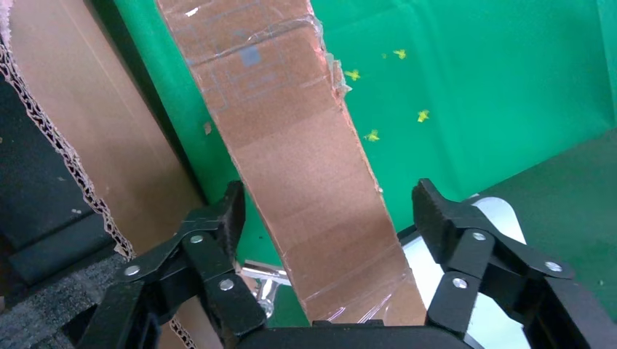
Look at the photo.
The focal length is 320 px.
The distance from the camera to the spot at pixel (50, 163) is 33.2 centimeters.
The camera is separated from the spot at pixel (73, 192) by 33.3 centimeters.
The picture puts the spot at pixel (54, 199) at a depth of 33.1 centimeters.
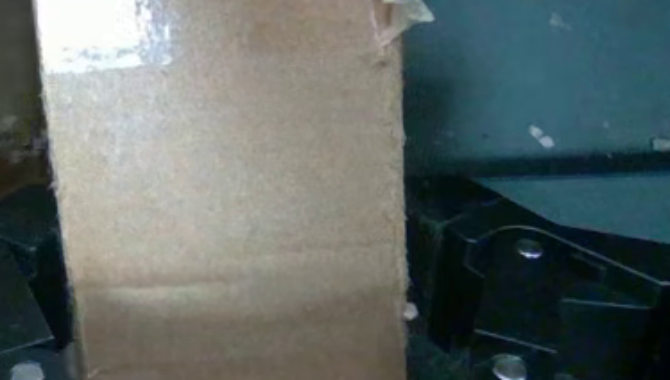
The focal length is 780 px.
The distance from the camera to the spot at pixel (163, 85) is 11.6 centimeters.
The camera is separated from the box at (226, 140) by 11.9 centimeters.
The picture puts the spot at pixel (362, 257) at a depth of 12.6 centimeters.
